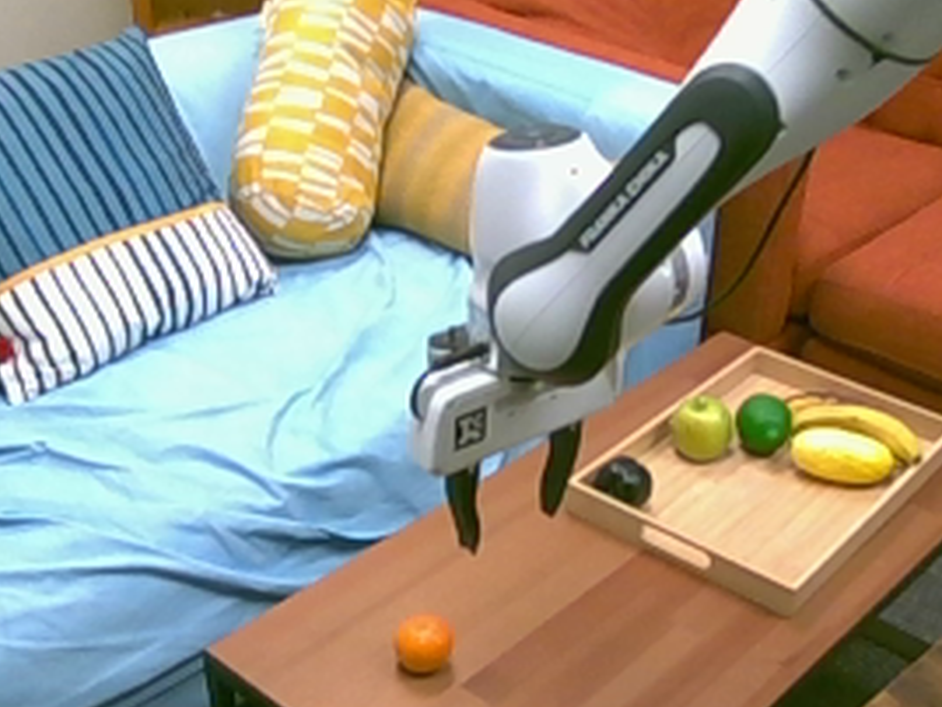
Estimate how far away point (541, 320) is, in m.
0.90
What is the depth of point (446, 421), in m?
1.05
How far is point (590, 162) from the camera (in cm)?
98.3
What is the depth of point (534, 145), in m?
0.98
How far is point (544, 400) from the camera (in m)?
1.12
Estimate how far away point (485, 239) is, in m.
1.01
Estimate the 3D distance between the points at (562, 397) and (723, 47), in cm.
37.5
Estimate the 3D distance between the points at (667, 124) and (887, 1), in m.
0.14
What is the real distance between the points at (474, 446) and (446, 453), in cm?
2.8
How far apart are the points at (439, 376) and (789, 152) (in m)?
0.33
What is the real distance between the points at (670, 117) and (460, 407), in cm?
31.4
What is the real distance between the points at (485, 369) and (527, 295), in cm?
17.4
